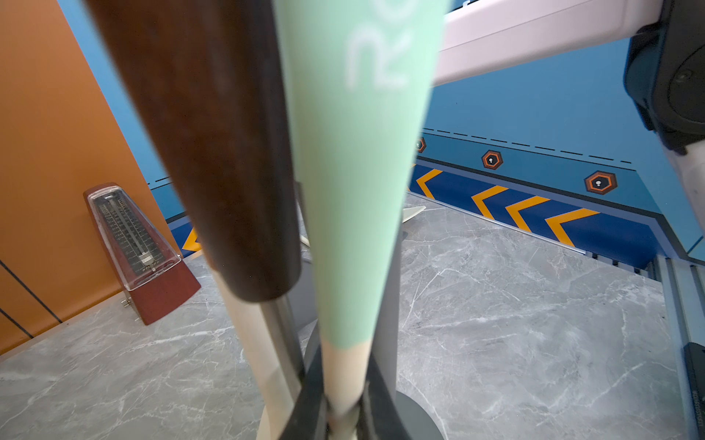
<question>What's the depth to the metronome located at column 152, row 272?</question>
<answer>38.7 cm</answer>
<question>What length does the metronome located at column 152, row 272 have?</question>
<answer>20.7 cm</answer>
